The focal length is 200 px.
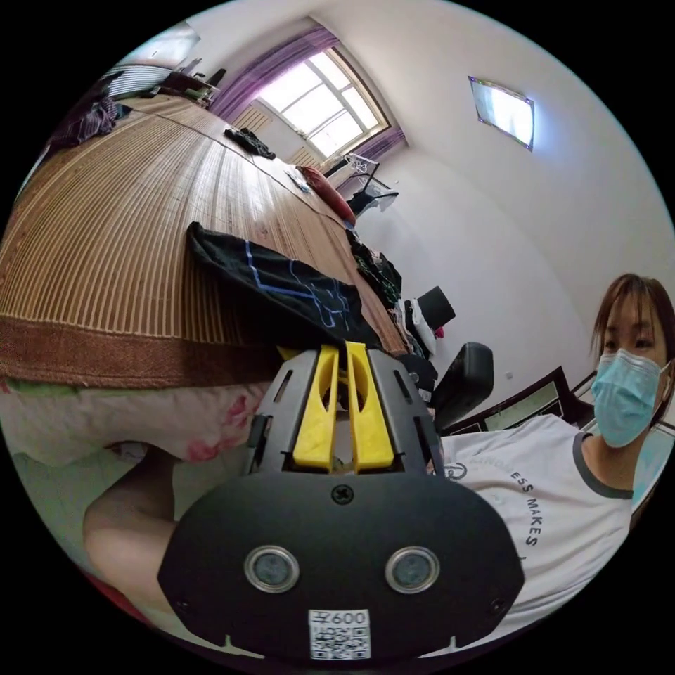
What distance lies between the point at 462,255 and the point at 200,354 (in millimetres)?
4279

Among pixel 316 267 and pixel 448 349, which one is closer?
pixel 316 267

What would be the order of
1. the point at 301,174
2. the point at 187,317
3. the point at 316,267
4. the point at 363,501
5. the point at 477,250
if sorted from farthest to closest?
the point at 477,250
the point at 301,174
the point at 316,267
the point at 187,317
the point at 363,501

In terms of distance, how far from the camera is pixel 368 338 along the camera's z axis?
77.4 centimetres

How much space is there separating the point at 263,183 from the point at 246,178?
0.474ft

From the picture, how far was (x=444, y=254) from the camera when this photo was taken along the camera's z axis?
11.161ft

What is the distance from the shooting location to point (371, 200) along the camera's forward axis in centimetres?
328.7

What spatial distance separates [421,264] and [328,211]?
2.75 metres

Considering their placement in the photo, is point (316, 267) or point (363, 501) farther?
point (316, 267)

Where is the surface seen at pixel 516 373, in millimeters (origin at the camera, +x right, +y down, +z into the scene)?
(3244, 525, 2829)

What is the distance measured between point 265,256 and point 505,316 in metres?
4.00

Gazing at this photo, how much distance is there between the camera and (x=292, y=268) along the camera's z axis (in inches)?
23.16

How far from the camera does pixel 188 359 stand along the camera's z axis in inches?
9.39

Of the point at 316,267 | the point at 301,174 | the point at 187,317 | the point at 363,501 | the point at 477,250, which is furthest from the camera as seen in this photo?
the point at 477,250

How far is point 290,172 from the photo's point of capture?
1.38 meters

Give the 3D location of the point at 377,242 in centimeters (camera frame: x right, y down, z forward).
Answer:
(80.1, -230.9, 410.0)

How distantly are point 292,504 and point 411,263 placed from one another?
4.33 m

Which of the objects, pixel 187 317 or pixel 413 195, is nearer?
pixel 187 317

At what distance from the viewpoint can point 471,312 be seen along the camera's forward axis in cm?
322.2

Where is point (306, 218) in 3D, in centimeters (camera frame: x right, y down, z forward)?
(-21.8, -76.3, 105.1)

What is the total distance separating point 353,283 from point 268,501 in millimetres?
1141

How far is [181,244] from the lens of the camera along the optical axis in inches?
11.78

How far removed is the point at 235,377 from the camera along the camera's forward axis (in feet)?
0.98
